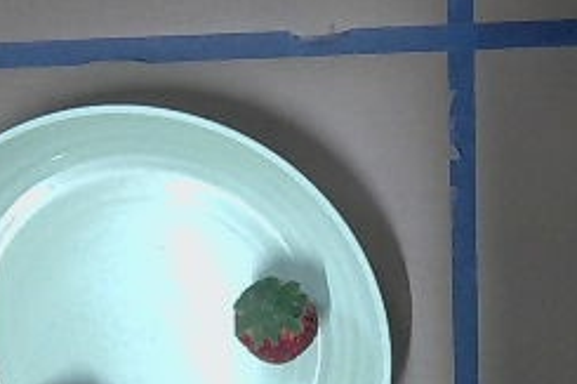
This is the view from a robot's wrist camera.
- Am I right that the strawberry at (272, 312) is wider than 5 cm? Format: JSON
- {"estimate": false}
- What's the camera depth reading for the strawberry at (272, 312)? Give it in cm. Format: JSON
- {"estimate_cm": 40.6}
